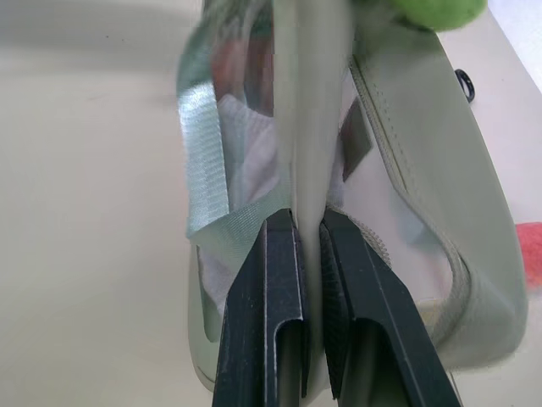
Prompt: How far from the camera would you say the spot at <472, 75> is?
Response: ~47.0 centimetres.

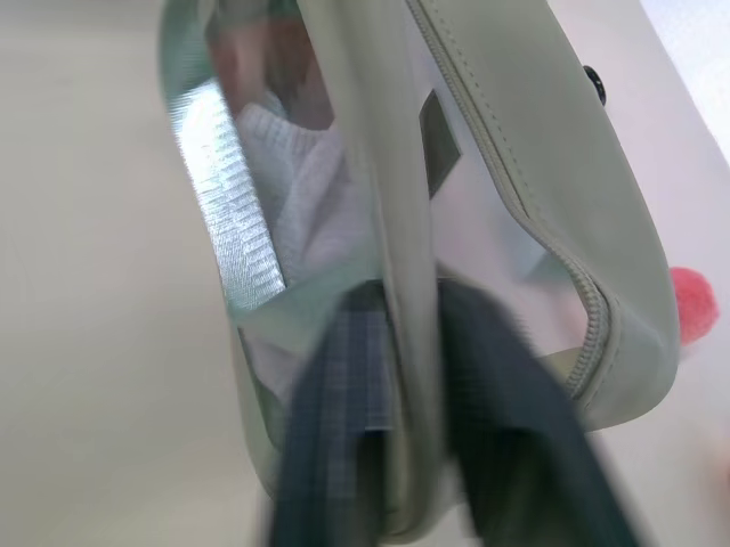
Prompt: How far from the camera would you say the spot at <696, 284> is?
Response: ~28.9 centimetres.

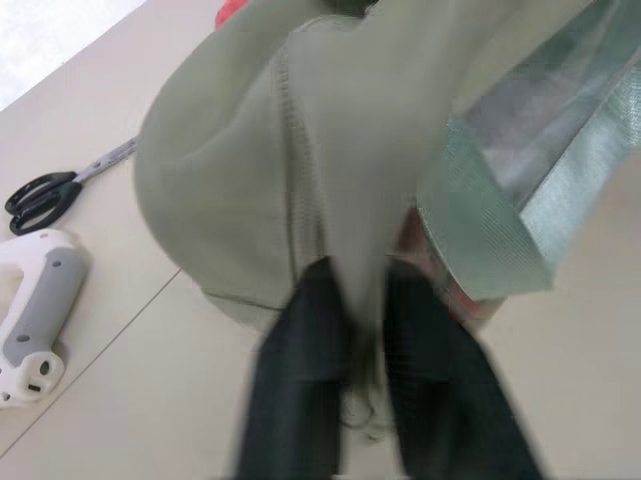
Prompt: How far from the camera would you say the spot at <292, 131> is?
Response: ~8.5 centimetres.

